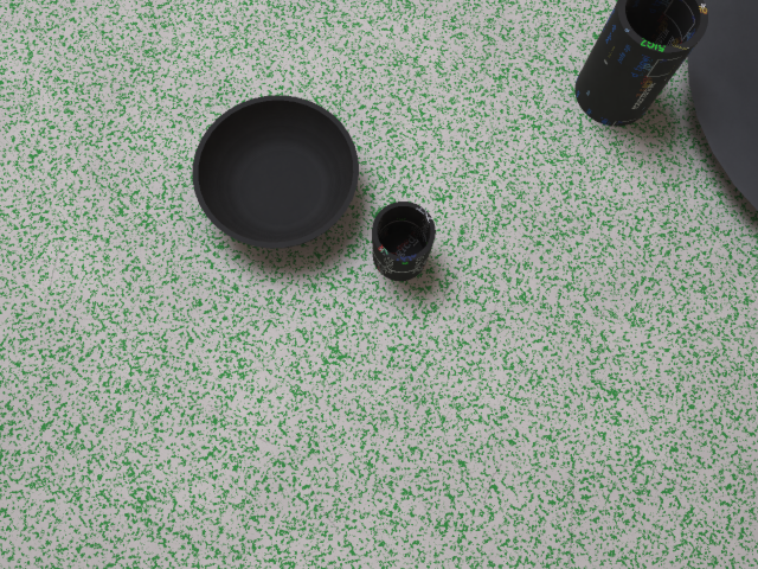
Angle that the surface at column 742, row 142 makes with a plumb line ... 75 deg
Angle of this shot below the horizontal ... 74 deg
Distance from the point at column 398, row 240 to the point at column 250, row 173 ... 90 mm
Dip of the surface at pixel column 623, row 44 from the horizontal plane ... 90 deg
